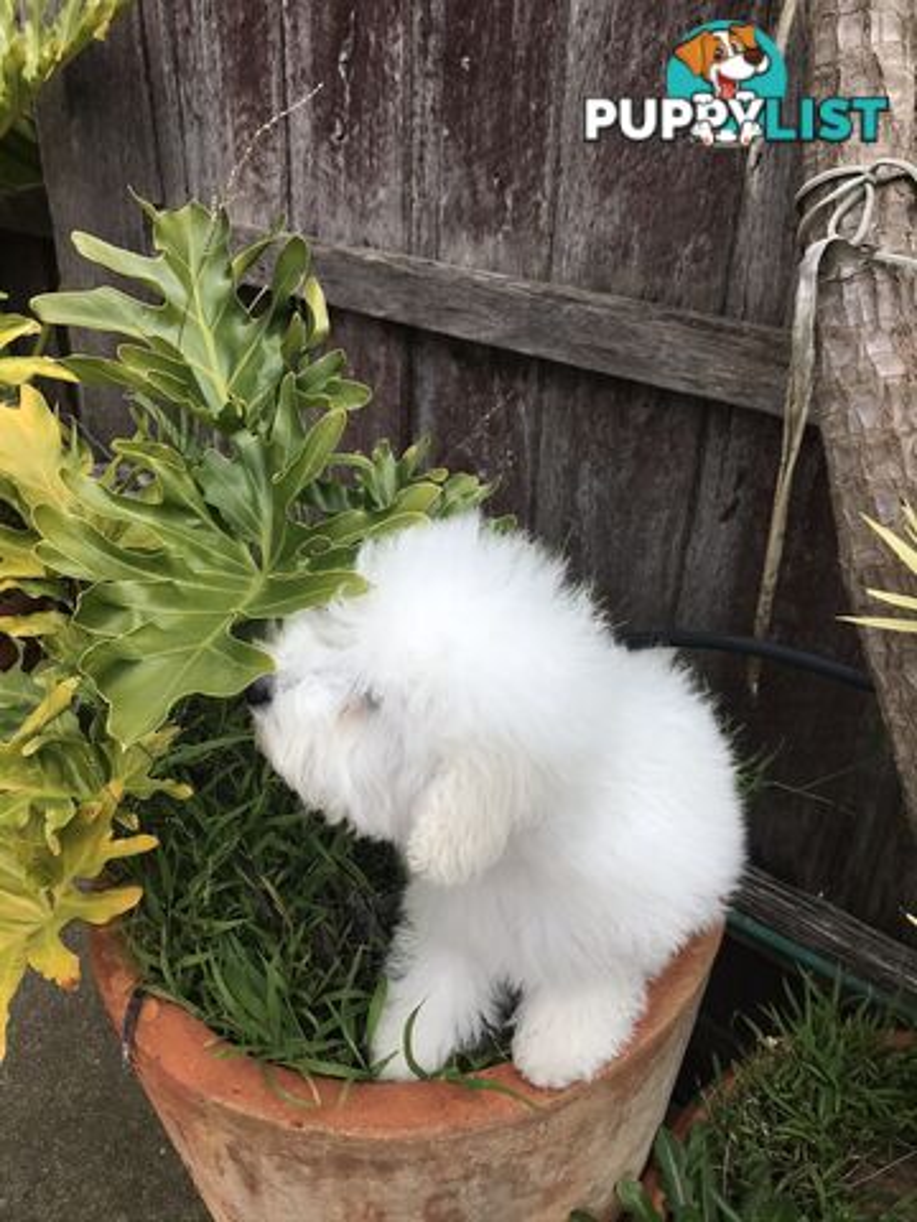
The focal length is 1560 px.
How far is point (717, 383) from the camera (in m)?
1.017
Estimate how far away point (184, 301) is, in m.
0.918
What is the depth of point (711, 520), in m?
1.082
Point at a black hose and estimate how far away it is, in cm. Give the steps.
Location: (747, 650)
Edge pixels: (617, 632), (869, 678)
Size in pixels = sqrt((869 - 617)**2 + (678 - 632)**2) = 256 px
Real size ~ 16.2 cm
Depth = focal length * real size / size in pixels = 1560 * 16.2 / 256 = 98.7 cm
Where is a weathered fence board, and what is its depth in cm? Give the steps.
Location: (564, 324)
Edge pixels: (319, 268), (783, 375)
Size in pixels = sqrt((783 - 319)**2 + (375 - 268)**2) = 476 px
Real size ~ 32.6 cm
Depth = focal length * real size / size in pixels = 1560 * 32.6 / 476 = 106.8 cm
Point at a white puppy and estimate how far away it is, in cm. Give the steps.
Location: (508, 790)
Edge pixels: (385, 540), (625, 1039)
Size in pixels = sqrt((625 - 385)**2 + (1039 - 540)**2) = 554 px
Real size ~ 27.8 cm
Depth = focal length * real size / size in pixels = 1560 * 27.8 / 554 = 78.3 cm
